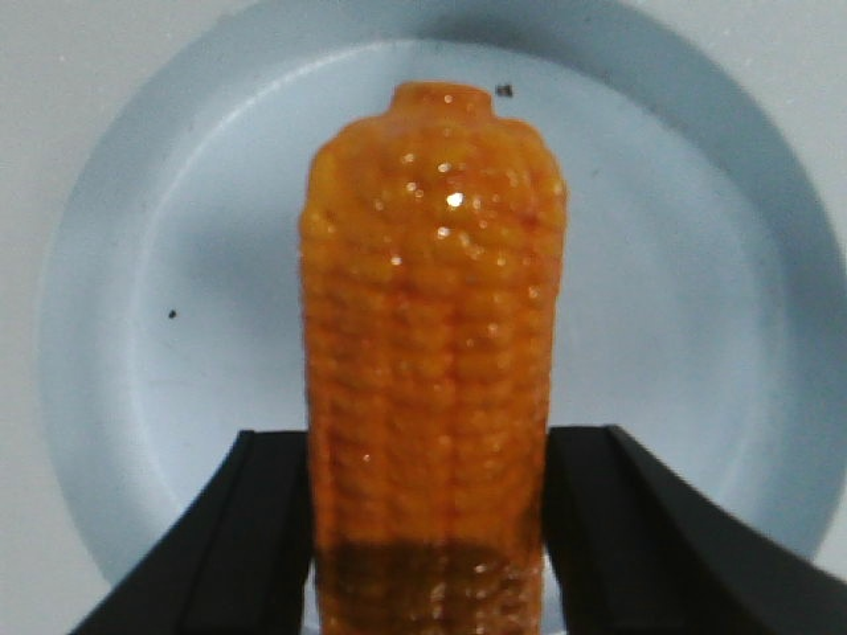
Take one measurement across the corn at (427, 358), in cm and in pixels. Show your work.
True span ≈ 3.8 cm
Opposite edges: (307, 358), (549, 358)
Span in the image = 549 - 307 = 242 px
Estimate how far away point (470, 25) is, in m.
0.150
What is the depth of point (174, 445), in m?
0.172
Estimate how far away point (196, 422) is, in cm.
17.1
